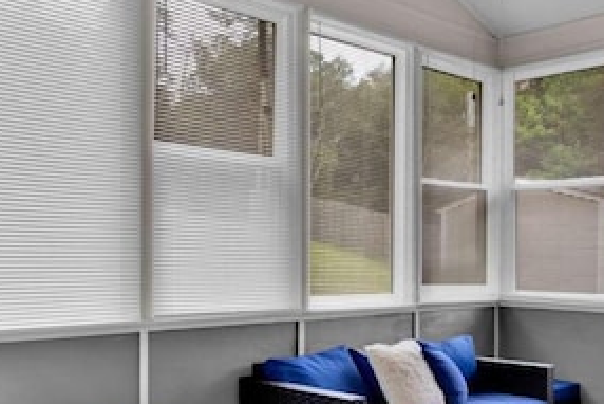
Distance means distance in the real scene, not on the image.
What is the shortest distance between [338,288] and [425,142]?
52.1 inches

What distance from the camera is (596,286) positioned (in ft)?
18.0

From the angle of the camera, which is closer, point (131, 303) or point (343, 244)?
point (131, 303)

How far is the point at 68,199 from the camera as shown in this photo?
306 centimetres

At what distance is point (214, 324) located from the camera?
11.9ft

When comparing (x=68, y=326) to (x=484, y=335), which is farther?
(x=484, y=335)

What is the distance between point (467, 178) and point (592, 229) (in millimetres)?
895

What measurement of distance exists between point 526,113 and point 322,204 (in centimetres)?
219

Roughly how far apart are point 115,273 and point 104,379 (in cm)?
50

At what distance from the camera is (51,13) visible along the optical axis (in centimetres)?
307

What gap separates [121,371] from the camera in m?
3.20

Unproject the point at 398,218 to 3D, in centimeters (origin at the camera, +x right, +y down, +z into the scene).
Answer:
(61, 13, 498)

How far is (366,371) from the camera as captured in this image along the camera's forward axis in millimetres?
4113

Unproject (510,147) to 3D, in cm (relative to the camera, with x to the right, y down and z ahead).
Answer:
(151, -39, 588)

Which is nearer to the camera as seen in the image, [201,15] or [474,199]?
[201,15]

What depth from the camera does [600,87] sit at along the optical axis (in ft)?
18.4

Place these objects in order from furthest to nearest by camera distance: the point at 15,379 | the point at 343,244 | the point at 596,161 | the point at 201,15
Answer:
the point at 596,161 → the point at 343,244 → the point at 201,15 → the point at 15,379

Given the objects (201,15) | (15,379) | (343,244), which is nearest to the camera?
(15,379)

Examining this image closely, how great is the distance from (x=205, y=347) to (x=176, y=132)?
3.67 feet

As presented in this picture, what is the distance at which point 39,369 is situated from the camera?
2879 mm

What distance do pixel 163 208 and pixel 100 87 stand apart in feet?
2.17

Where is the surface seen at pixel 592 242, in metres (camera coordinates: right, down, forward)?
(1.98, 0.31, 5.52)

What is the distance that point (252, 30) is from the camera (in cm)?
408
